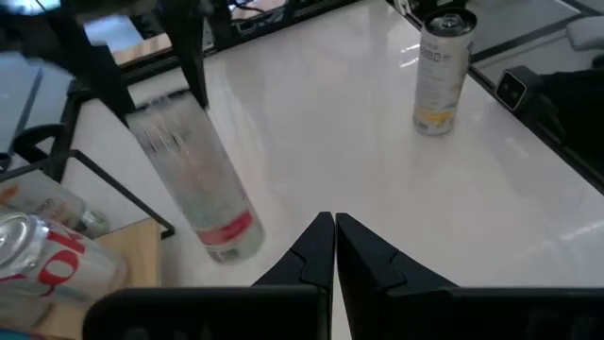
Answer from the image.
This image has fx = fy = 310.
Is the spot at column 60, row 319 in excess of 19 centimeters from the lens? yep
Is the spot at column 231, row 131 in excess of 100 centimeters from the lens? nope
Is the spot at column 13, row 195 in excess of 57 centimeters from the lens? nope
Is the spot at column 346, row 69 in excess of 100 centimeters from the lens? nope
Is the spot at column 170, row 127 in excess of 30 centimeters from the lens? nope
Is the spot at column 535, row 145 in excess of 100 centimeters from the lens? nope
